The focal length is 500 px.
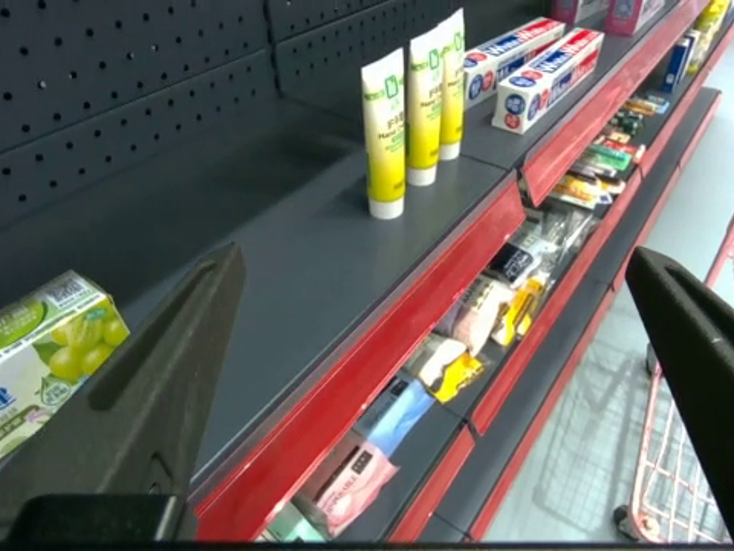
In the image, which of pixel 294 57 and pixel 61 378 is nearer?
pixel 61 378

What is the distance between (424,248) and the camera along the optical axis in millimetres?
375

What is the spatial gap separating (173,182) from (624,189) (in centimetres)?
106.1

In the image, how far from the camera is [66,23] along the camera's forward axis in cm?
43.4

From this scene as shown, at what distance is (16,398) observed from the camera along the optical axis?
27.6 cm

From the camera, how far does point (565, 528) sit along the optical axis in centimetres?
112.1

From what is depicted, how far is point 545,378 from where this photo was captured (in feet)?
4.089

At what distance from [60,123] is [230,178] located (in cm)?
14.6

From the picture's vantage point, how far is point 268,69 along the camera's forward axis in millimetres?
598

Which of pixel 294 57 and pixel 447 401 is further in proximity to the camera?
pixel 447 401

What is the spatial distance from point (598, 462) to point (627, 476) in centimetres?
7.4

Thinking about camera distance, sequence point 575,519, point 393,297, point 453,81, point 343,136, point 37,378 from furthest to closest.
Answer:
point 575,519 > point 343,136 > point 453,81 > point 393,297 > point 37,378

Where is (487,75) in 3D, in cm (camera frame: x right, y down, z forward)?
(13.2, -21.7, 54.2)

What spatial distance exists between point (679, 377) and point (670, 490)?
1321 mm

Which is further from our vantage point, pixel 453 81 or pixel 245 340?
pixel 453 81

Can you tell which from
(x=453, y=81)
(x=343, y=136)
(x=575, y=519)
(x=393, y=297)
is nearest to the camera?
(x=393, y=297)

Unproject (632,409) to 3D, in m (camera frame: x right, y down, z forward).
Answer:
(0.728, 0.366, 1.323)

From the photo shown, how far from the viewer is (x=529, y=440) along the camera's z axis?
115.3 cm

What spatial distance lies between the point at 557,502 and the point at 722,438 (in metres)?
1.254

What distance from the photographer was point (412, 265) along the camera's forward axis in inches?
14.25

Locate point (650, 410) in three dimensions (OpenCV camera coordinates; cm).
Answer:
(73.2, 34.9, 124.1)

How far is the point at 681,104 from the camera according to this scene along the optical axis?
146.9cm

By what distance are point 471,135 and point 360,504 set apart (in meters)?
0.472
